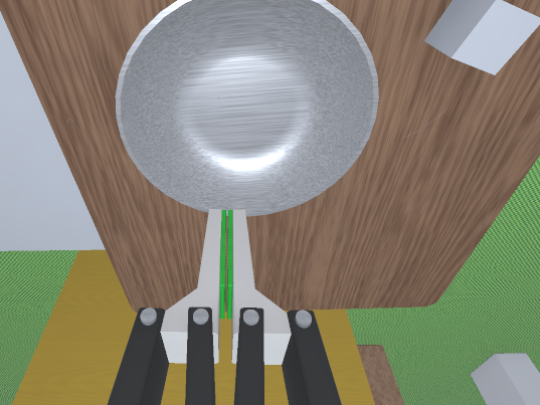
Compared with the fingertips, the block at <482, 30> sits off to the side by 13.7 cm right.
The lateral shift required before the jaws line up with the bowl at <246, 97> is 1.3 cm right.
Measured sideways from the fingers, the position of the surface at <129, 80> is 6.0 cm left.
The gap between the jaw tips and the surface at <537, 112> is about 26.4 cm.
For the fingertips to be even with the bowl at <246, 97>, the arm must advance 12.0 cm.
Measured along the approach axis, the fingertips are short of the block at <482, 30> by 9.5 cm.
